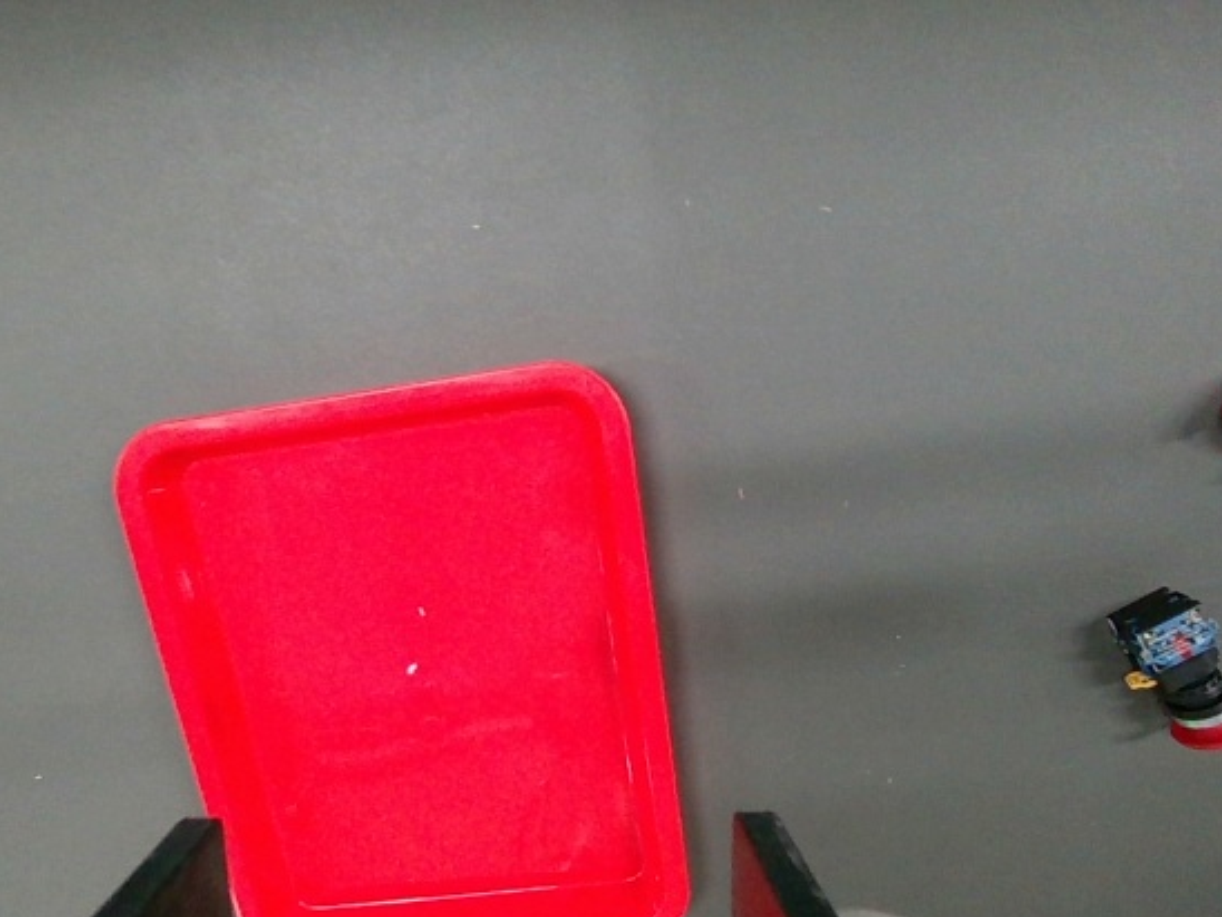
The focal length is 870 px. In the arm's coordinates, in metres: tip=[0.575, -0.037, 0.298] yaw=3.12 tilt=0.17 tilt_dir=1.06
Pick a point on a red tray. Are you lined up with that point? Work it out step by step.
Red tray: at (409, 672)
Where the gripper would land: (563, 528)
Offset right in the image ≈ -0.088 m
Offset up in the image ≈ -0.083 m
Image right, in the arm's axes = (cos(yaw), sin(yaw)) = (cos(3.12), sin(3.12)) = (-1.000, 0.022)
Image up, in the arm's axes = (-sin(yaw), cos(yaw)) = (-0.022, -1.000)
Move = offset right × image right + offset up × image up = -0.088 × (-1.000, 0.022) + (-0.083) × (-0.022, -1.000) = (0.090, 0.081) m
New position = tip + move = (0.575, -0.037) + (0.090, 0.081) = (0.665, 0.044) m
Distance to move = √(0.090² + 0.081²) = 0.121 m
Lined up (within 0.02 m)? 0.121 ≥ 0.02, so no
